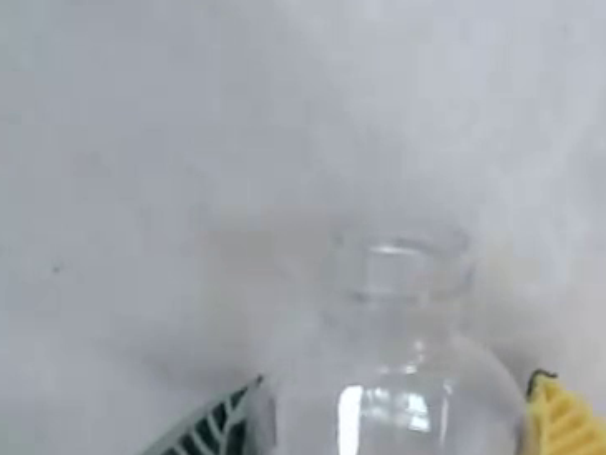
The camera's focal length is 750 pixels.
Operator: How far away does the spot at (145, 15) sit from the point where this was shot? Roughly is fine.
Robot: 11 cm
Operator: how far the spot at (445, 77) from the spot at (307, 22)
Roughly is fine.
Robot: 2 cm
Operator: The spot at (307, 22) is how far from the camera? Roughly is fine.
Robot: 11 cm
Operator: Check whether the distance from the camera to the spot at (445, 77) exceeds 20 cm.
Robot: no
